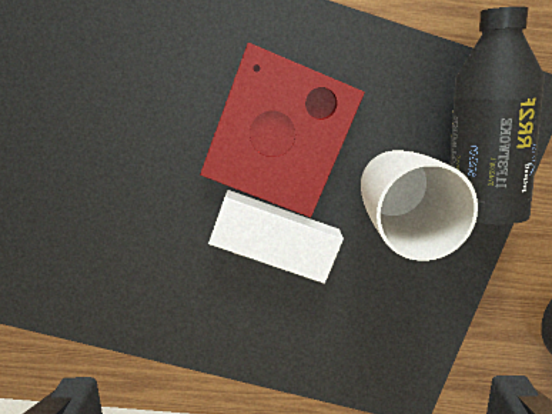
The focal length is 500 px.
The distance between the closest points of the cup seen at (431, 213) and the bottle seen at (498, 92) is 0.7 centimetres.
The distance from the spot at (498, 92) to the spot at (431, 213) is 9.7 centimetres.
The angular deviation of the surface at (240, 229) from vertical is 90°.
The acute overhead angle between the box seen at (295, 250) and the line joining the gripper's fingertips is 21°.
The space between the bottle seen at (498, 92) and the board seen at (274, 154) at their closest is 6.4 centimetres.
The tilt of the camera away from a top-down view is 14°.
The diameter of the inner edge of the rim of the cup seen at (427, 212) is 5.9 centimetres.
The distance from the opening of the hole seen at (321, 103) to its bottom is 1.3 centimetres.
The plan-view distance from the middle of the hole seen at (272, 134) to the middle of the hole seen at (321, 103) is 4.2 centimetres.
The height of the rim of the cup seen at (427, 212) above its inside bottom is 8.5 centimetres.
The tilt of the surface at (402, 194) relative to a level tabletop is 0°.
